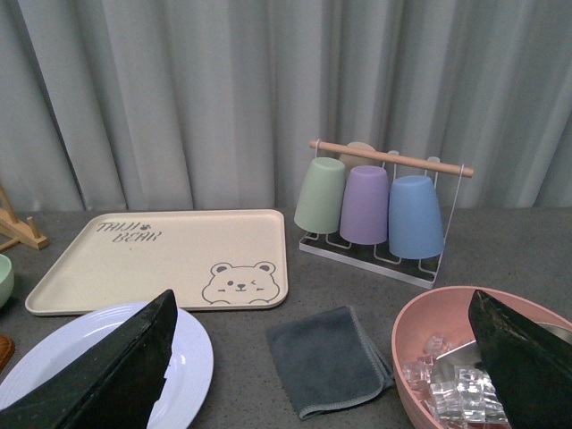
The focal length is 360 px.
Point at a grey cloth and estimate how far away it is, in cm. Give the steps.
Location: (332, 368)
Endpoints: (279, 377), (375, 347)
Apparent size = √((375 - 279)² + (377 - 347)²) = 101 px
Real size ≈ 12.0 cm
Depth = focal length × real size / apparent size = 360 × 12.0 / 101 = 42.8 cm
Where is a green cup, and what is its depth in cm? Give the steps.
Location: (318, 209)
Endpoints: (315, 232), (325, 158)
Apparent size = √((325 - 315)² + (232 - 158)²) = 75 px
Real size ≈ 12.1 cm
Depth = focal length × real size / apparent size = 360 × 12.1 / 75 = 58.1 cm
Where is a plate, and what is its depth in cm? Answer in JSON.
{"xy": [189, 371], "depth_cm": 39.1}
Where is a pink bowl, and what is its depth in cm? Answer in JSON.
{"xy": [440, 310], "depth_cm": 40.3}
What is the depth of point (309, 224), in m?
0.583
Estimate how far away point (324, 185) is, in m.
0.555
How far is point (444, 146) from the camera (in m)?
0.742
